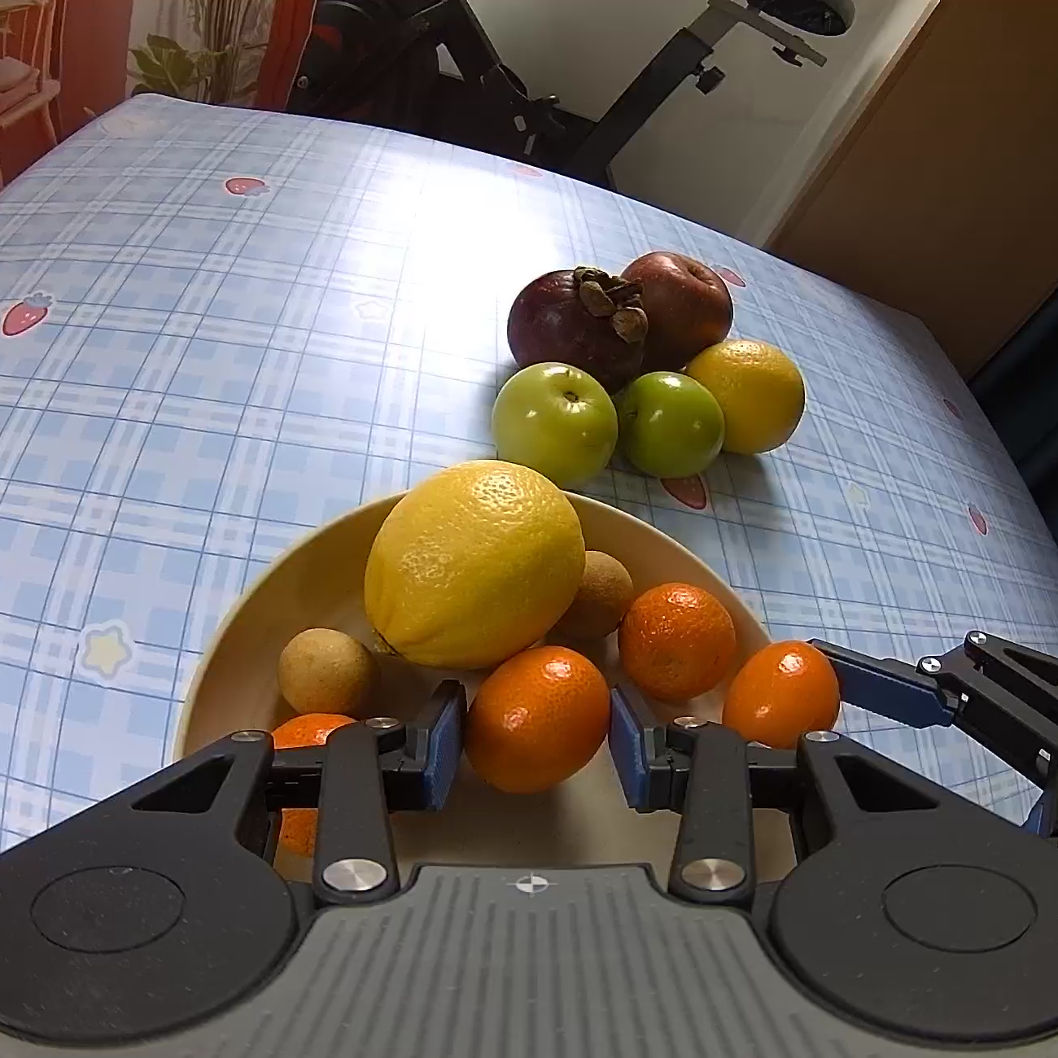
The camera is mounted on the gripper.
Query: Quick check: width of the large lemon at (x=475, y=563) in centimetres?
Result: That'd be about 6.1 centimetres.
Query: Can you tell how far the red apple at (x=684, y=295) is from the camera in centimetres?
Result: It's about 26.3 centimetres away.
